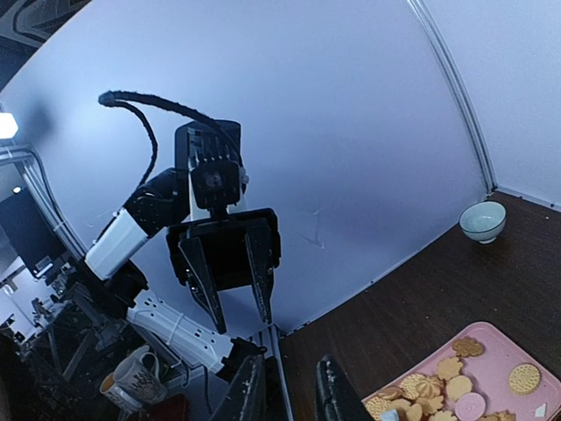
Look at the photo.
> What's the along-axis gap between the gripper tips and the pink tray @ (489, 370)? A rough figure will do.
Around 0.14 metres
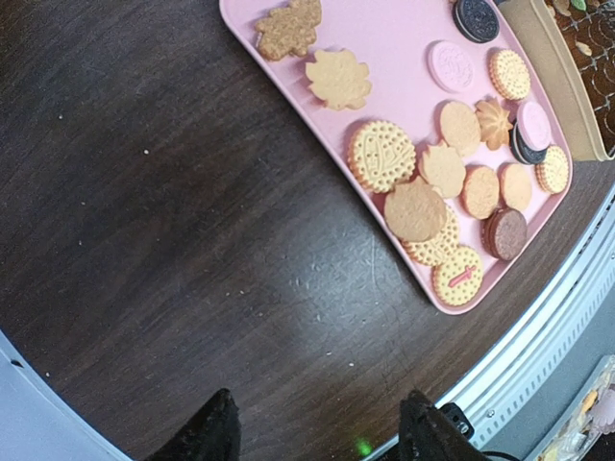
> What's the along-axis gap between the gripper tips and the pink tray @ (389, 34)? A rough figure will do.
Around 0.18 metres
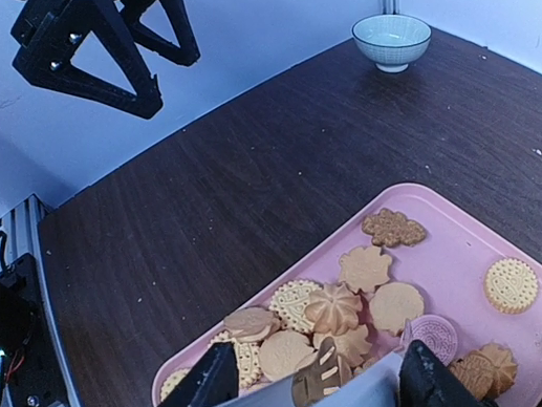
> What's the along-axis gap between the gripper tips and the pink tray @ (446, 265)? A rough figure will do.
Around 0.16 metres
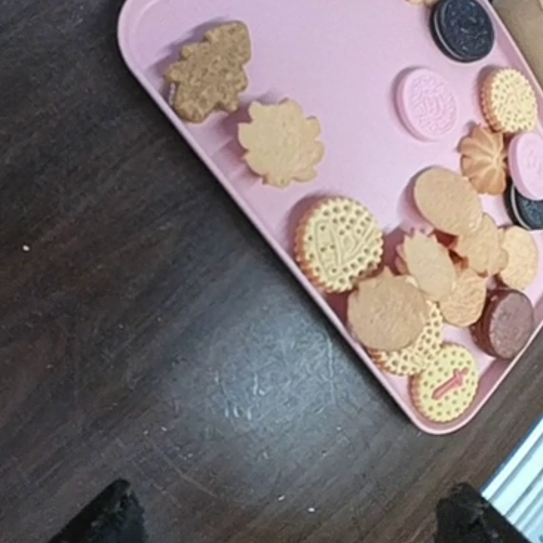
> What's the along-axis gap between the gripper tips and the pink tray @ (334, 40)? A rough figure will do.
Around 0.22 metres
